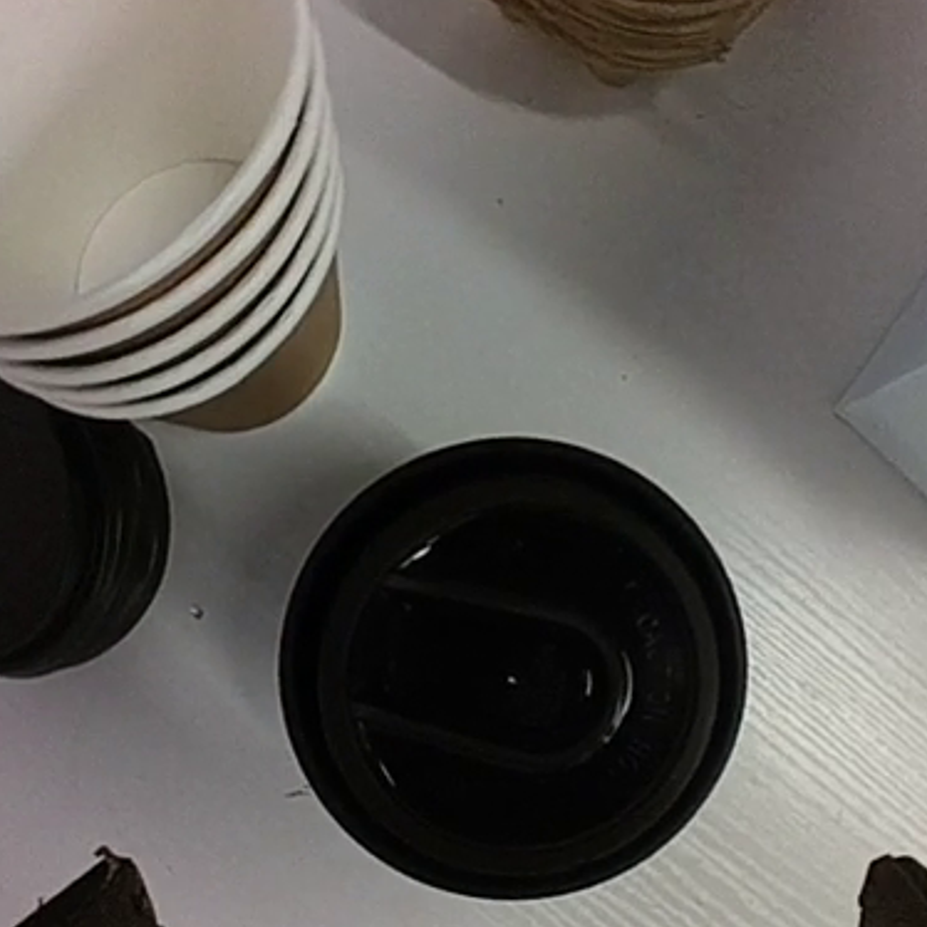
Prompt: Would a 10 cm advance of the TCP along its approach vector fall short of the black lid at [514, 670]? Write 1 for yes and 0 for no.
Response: 0

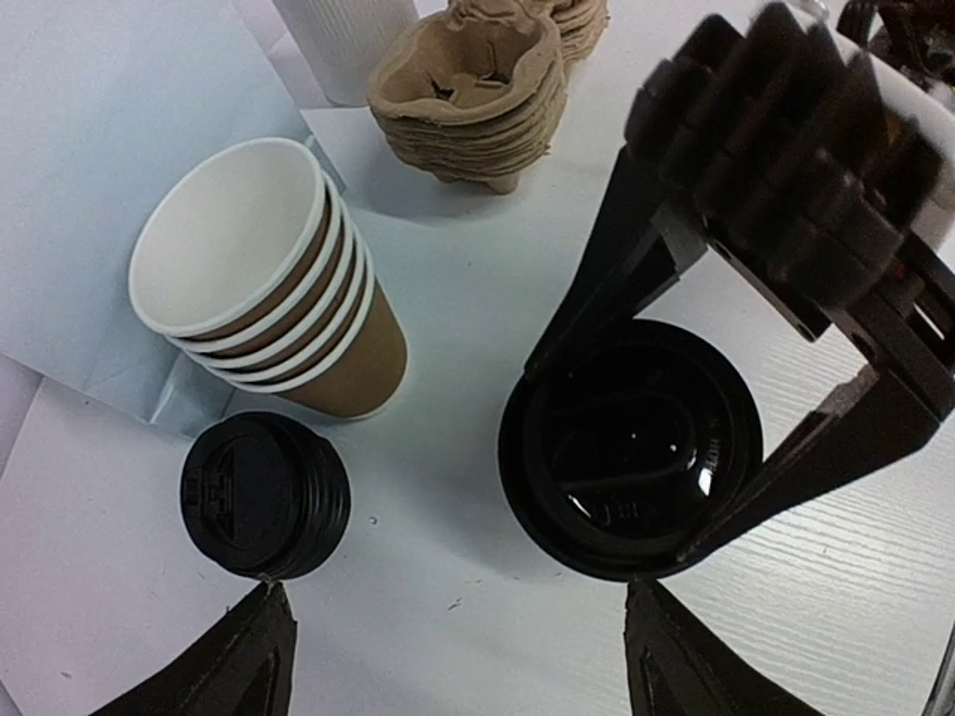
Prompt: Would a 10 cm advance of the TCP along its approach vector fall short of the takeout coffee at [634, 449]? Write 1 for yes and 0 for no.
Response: 0

